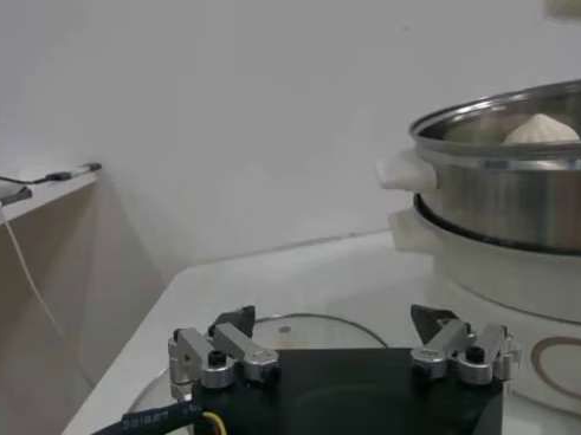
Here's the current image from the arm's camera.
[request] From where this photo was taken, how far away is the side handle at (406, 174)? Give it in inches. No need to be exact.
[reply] Depth: 13 inches.
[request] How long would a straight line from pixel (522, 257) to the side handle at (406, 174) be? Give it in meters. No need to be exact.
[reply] Around 0.11 meters.
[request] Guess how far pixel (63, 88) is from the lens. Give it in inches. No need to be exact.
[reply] Roughly 26 inches from the viewpoint.
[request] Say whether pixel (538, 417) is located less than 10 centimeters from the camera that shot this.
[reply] No.
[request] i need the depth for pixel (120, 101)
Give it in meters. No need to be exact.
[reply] Maybe 0.66 meters.
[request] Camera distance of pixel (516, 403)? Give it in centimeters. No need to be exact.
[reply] Approximately 31 centimeters.
